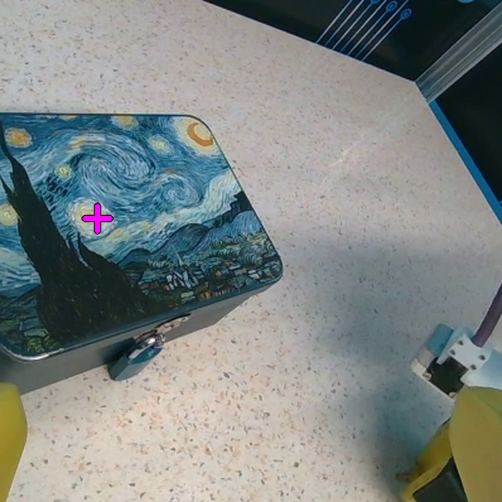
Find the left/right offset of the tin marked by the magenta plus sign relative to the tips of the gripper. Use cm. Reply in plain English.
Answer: Approximately 7.1 cm to the left.
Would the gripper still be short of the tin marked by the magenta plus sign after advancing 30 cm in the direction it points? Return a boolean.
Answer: false
